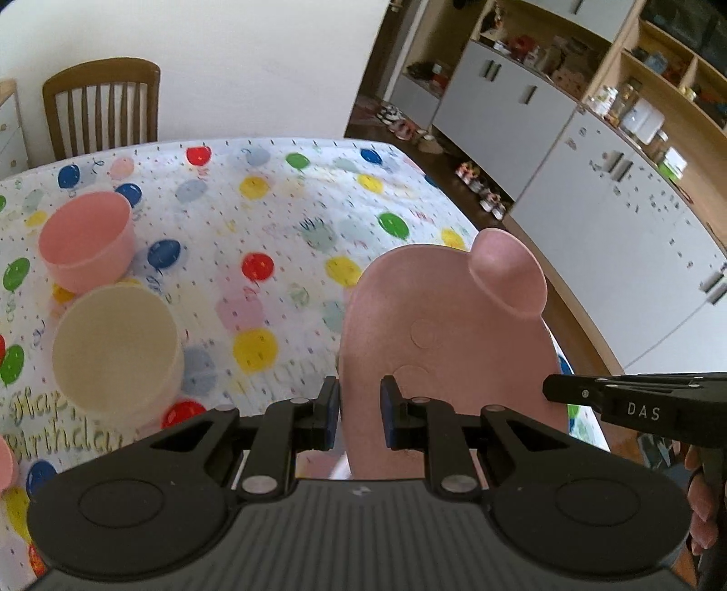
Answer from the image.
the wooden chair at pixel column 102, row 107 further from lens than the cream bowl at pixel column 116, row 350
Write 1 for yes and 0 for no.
1

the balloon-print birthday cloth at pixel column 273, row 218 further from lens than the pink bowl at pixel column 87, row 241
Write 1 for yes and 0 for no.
1

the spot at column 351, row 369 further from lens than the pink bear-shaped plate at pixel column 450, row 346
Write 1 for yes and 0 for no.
0

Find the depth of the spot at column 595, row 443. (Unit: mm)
335 mm

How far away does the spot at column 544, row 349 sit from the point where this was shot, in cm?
20.6 cm

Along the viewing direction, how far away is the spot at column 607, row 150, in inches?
52.4 in

